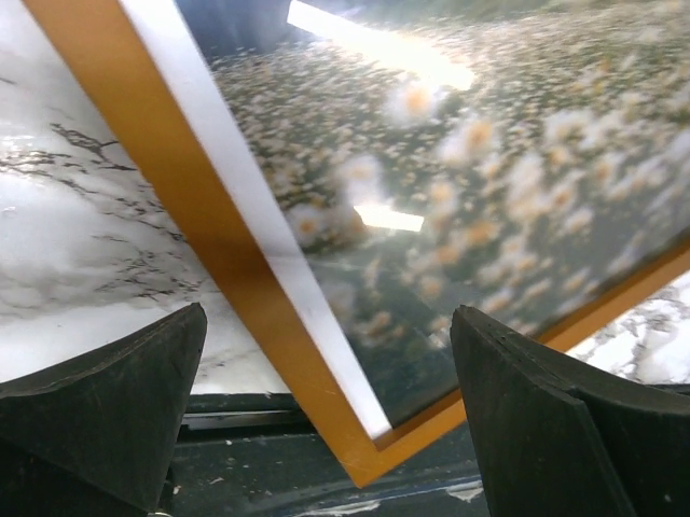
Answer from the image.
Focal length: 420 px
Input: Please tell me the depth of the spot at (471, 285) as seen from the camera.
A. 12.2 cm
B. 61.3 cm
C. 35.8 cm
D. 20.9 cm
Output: D
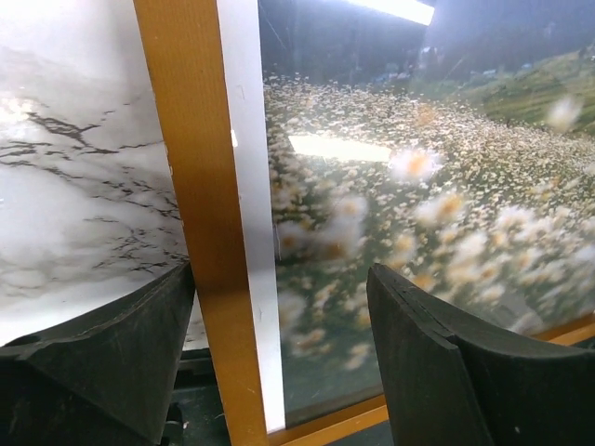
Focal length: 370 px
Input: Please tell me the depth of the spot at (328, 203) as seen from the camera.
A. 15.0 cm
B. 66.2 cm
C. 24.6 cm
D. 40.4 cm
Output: A
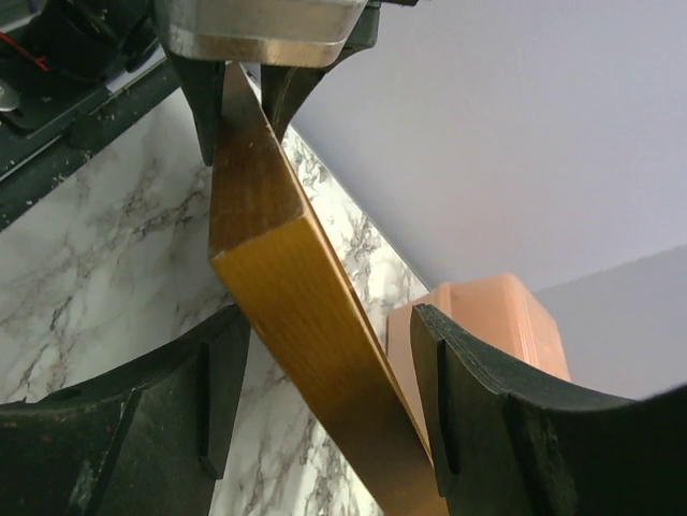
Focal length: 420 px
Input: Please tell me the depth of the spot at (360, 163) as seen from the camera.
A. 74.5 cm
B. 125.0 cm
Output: A
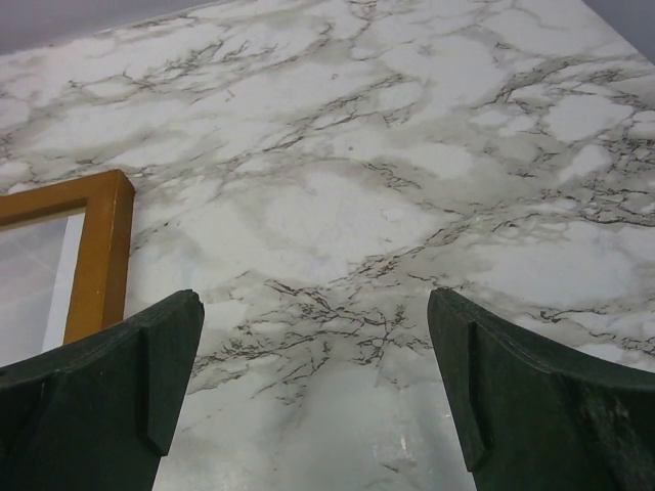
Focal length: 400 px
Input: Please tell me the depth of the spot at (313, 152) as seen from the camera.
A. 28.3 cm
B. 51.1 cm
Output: A
